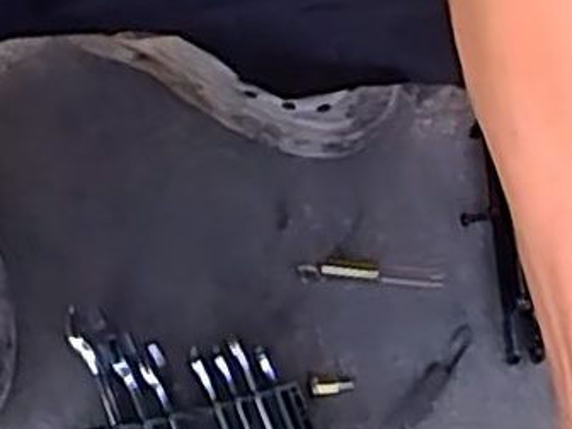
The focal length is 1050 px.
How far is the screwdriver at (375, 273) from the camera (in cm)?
68.2
